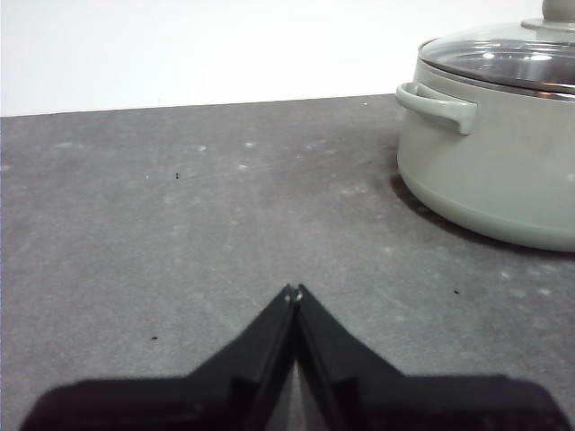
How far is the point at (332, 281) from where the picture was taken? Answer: The depth is 31.9 cm.
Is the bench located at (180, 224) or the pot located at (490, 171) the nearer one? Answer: Going with the pot.
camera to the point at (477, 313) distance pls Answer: 28.9 cm or so.
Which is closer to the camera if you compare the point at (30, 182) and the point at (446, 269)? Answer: the point at (446, 269)
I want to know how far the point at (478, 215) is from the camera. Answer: It's roughly 33.8 cm from the lens.
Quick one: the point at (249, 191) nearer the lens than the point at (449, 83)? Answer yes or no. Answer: No.
